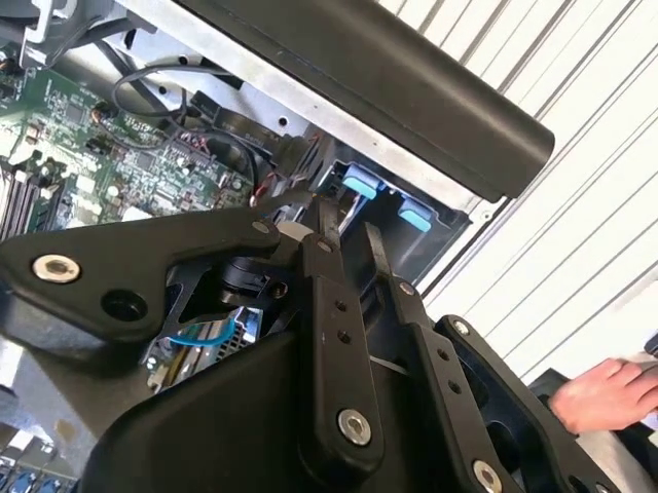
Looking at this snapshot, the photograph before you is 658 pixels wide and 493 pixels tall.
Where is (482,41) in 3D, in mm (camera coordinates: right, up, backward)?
(113, 148, -294)

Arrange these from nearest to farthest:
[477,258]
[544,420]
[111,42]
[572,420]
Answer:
[544,420] → [111,42] → [477,258] → [572,420]

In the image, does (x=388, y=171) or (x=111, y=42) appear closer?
(x=388, y=171)

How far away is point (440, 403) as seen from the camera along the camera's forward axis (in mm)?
80

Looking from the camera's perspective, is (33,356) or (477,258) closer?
(33,356)

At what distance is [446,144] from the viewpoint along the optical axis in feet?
0.54

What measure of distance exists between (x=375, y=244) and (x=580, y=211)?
298mm

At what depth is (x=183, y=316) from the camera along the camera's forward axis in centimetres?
9.8

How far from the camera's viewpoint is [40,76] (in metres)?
0.30

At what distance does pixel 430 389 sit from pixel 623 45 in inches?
13.14

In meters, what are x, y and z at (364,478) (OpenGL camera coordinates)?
(0.006, -0.036, -0.062)

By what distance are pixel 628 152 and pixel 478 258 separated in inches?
5.78

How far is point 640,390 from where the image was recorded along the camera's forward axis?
1.847 ft

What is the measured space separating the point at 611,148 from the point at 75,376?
1.284 ft

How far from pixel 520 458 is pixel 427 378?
0.03 metres

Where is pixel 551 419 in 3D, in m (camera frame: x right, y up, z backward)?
(0.052, -0.041, -0.093)

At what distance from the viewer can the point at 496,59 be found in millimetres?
300

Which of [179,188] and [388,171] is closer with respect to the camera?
[388,171]

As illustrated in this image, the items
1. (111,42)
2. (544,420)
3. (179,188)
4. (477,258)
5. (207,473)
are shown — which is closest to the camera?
(207,473)

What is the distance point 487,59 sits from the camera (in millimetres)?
300

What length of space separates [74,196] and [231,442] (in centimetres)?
35.0

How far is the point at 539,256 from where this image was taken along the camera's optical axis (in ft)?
1.25

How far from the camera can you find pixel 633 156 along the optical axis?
0.33m
